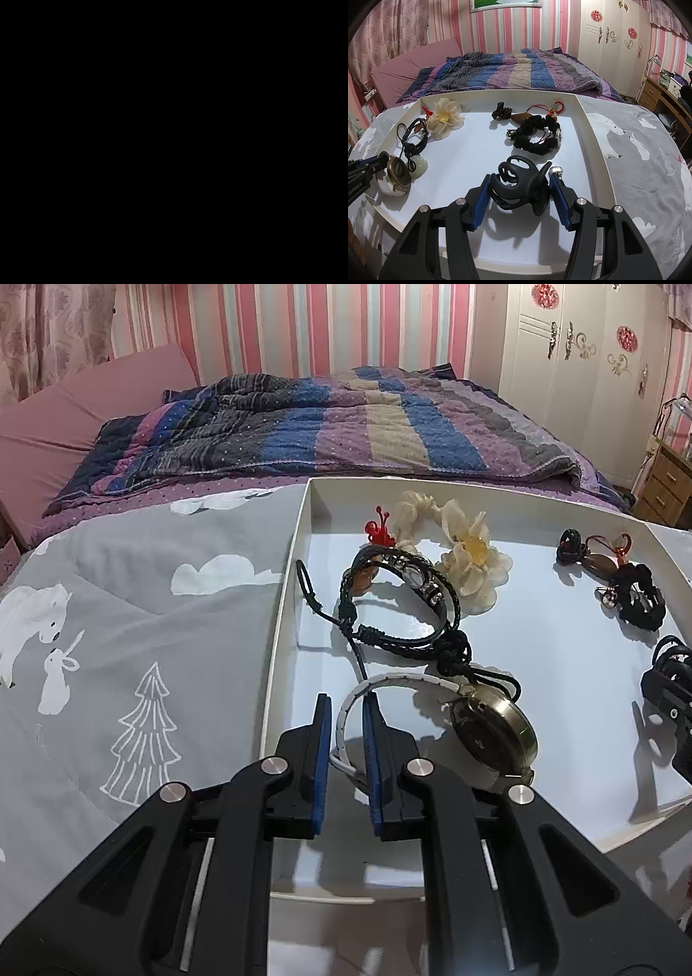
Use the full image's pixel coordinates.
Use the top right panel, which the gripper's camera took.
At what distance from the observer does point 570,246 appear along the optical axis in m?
0.088

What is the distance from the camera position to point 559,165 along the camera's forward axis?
153mm

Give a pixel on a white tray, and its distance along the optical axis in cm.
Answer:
[593, 139], 14.5 cm

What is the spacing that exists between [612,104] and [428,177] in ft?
1.288

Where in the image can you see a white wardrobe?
[612, 43]

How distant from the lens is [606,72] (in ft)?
5.634

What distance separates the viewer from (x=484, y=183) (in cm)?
9.7

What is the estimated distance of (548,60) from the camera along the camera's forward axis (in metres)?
1.328

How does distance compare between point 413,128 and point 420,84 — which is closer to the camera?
point 413,128

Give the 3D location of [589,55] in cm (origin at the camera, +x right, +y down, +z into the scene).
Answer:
(110.1, -136.8, 158.1)

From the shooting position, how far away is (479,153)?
6.51 inches

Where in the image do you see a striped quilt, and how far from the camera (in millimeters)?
(509, 71), 1032 millimeters

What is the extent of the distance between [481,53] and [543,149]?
5.500 ft

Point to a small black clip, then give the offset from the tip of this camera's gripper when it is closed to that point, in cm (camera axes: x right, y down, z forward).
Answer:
(502, 113), offset (-2.9, -8.0, 7.3)

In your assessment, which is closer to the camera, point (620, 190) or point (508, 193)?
point (508, 193)

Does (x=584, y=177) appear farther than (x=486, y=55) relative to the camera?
No

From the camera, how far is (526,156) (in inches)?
6.39

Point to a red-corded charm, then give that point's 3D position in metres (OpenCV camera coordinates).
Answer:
[554, 110], at (0.060, -0.054, 0.220)

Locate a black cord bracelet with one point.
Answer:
[414, 133]

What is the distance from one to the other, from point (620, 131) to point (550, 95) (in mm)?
147

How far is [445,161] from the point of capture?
0.511 feet

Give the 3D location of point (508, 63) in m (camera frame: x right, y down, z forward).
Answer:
(-0.126, -0.841, 1.246)

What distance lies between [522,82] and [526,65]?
50.1 cm
